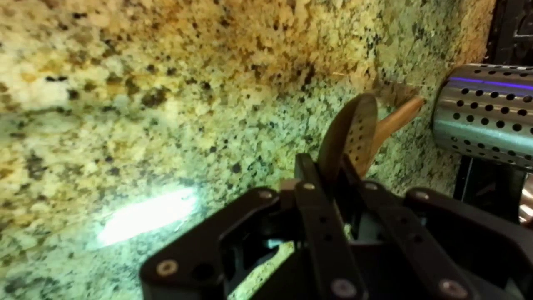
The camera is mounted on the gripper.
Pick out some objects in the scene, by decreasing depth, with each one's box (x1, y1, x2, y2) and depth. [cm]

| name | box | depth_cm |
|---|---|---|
| black stove | [453, 0, 533, 223] | 49.8 |
| perforated metal utensil holder | [433, 64, 533, 169] | 34.3 |

